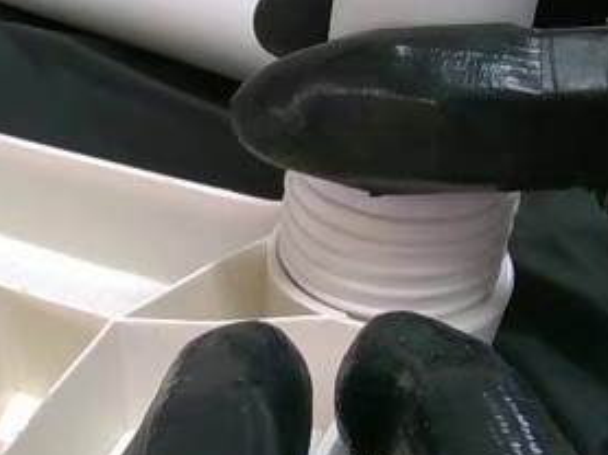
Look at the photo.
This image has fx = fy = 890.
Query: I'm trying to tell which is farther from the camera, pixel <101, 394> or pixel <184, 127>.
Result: pixel <184, 127>
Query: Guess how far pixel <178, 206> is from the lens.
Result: 22.5 cm
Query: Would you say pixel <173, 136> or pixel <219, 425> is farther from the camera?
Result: pixel <173, 136>
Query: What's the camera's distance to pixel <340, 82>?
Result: 15.6 cm
